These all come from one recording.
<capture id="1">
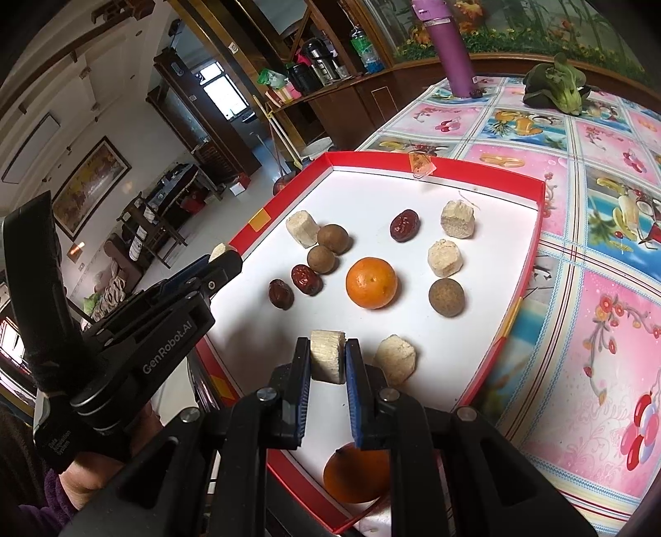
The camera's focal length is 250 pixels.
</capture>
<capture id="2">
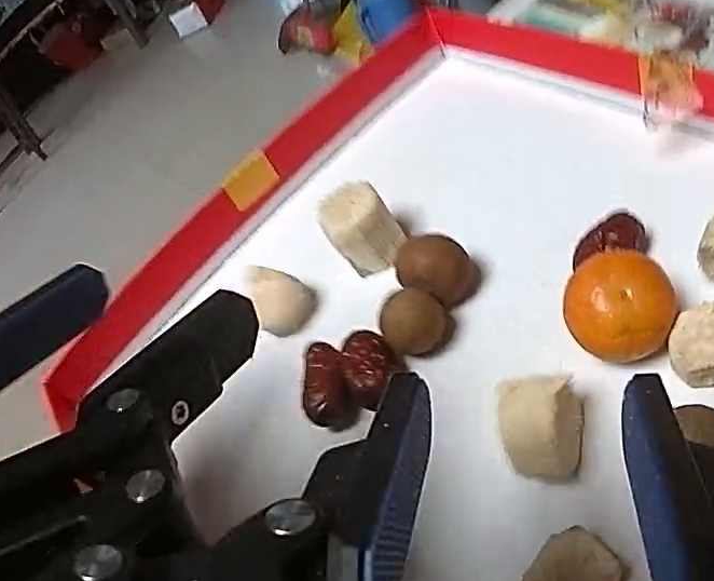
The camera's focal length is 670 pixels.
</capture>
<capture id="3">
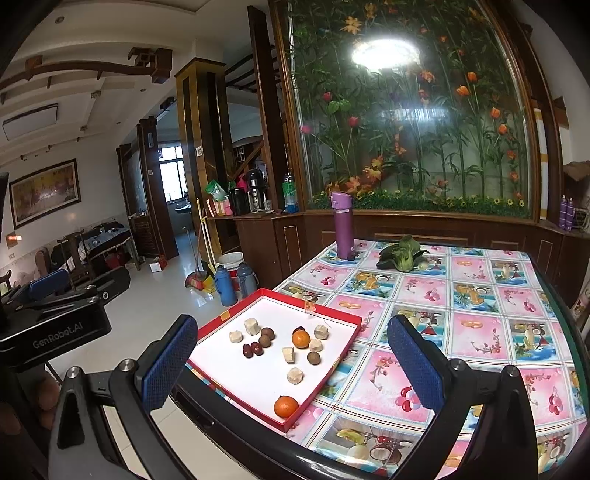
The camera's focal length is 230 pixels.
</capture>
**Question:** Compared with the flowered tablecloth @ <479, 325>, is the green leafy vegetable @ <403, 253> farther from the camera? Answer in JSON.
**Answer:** {"estimate": true}

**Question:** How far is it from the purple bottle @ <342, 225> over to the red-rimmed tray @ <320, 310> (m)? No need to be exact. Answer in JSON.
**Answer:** {"estimate_m": 0.34}

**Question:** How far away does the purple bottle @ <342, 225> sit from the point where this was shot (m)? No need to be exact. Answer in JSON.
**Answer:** {"estimate_m": 0.71}

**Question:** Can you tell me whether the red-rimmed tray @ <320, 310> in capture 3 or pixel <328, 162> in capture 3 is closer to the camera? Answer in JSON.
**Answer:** {"estimate": "red-rimmed tray @ <320, 310> in capture 3"}

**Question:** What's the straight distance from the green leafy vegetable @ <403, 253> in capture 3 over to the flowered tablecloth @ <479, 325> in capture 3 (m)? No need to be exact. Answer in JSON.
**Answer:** {"estimate_m": 0.30}

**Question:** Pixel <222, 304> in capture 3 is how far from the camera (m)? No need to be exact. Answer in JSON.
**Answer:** {"estimate_m": 1.93}

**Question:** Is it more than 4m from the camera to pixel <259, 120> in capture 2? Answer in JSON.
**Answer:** {"estimate": false}

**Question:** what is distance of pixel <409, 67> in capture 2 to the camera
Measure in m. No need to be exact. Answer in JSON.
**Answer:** {"estimate_m": 0.32}

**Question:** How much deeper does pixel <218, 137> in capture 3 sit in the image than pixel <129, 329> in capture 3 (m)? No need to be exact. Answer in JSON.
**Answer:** {"estimate_m": 0.51}

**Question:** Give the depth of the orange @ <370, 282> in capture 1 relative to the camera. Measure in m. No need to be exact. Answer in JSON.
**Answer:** {"estimate_m": 0.15}

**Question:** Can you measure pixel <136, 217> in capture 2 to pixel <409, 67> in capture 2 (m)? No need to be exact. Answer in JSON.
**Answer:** {"estimate_m": 1.91}

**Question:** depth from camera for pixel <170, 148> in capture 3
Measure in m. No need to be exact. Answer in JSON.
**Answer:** {"estimate_m": 4.68}

